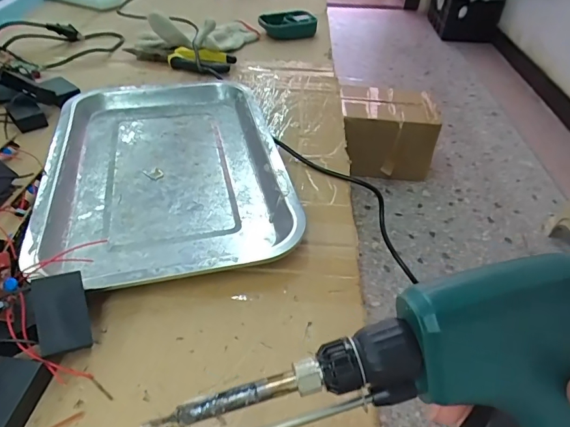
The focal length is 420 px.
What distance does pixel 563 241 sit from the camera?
5.115 ft

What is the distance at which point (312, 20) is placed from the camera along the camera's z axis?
721 mm

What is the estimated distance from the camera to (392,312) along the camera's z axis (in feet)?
4.167

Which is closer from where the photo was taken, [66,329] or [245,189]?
[66,329]

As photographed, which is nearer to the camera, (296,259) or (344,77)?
(296,259)

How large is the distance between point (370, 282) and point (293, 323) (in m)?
1.105

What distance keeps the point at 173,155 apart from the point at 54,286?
0.198 m

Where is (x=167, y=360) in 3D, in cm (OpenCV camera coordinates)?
(-7.4, 9.3, 26.8)

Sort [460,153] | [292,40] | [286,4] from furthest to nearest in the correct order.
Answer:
[460,153]
[286,4]
[292,40]

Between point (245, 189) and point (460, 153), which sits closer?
point (245, 189)

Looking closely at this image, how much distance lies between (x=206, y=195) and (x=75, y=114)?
0.652 feet

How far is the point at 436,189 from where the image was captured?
5.867ft

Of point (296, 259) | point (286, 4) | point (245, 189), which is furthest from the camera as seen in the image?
point (286, 4)

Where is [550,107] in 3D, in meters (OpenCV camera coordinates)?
(1.537, -0.617, 2.457)

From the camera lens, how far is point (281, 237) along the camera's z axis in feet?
1.092

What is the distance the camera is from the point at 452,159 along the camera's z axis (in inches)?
78.38

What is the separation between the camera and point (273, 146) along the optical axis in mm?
414

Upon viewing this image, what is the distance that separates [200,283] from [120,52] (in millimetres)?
467

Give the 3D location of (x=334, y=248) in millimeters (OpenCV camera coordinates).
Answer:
(40, 28, 346)

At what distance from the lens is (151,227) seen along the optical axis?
353 millimetres

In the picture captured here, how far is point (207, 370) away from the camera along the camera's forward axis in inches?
10.39

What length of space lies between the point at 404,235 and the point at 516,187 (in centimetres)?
69.9

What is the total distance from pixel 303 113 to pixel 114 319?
333mm
